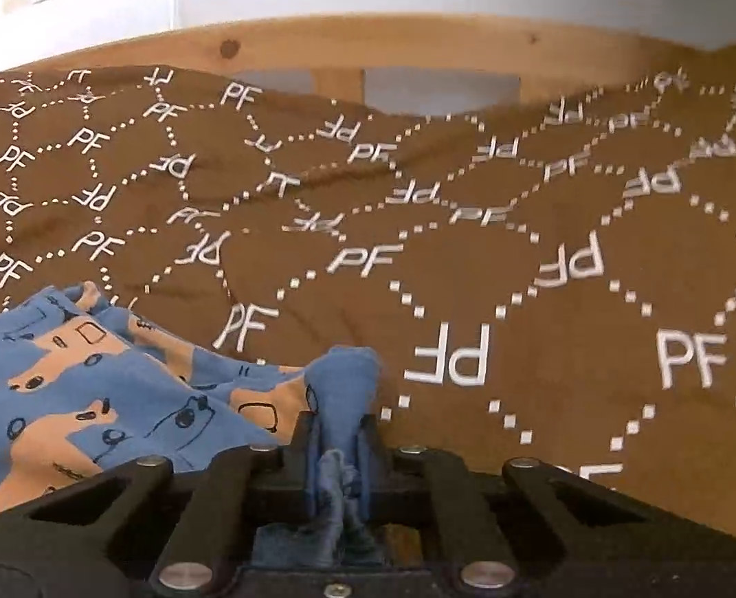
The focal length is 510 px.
Range to pixel (159, 212)? Use centimetres. Round it. Leave out the unit.
35

Work out how far pixel (664, 163) is from pixel (411, 437). Use centimetres. Round it. Leave out the unit.
21

Tell me the distance from the camera to pixel (664, 163). Use centimetres. Round it. Leave out the unit.
25

Does pixel (80, 133) appear closer to the camera than pixel (46, 306) in this picture? Yes or no?
no

From the camera's point of view, is pixel (506, 425) or pixel (559, 138) farther away?
pixel (559, 138)

What is the distance between the camera and pixel (411, 437)? Use centimetres. Round it. Leave out the unit.
19

